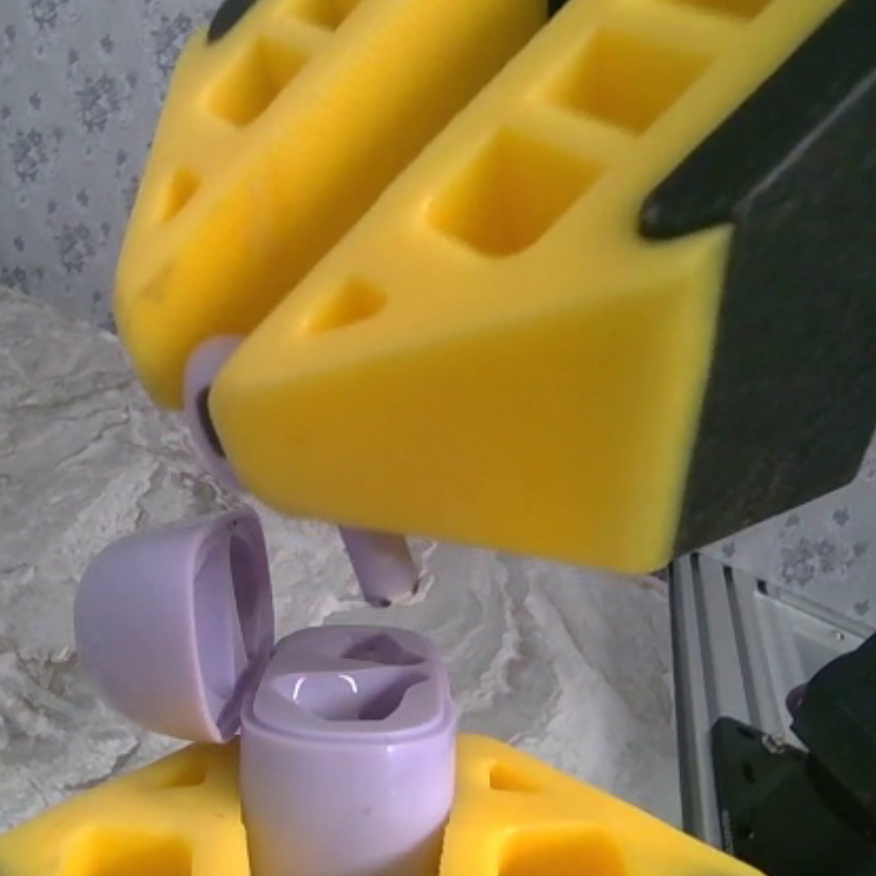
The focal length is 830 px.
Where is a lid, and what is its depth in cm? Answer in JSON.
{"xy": [174, 619], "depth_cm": 7.4}
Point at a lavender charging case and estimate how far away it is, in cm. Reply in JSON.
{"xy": [317, 813], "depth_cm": 7.0}
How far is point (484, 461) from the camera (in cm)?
6.4
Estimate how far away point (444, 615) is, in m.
0.531
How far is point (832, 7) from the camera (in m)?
0.055
